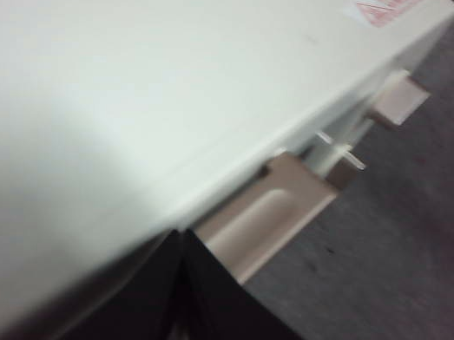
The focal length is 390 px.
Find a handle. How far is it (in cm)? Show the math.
Pixel: (267, 219)
Edges: (244, 190), (290, 239)
Apparent size = √((290 - 244)² + (239 - 190)²) = 67 px
Physical size ≈ 2.3 cm
Distance from the camera = focal length × physical size / apparent size = 390 × 2.3 / 67 = 13.4 cm
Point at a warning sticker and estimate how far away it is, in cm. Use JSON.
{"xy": [384, 4], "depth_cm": 19.9}
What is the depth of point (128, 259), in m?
0.117
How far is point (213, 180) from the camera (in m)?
0.129
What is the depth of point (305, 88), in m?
0.157
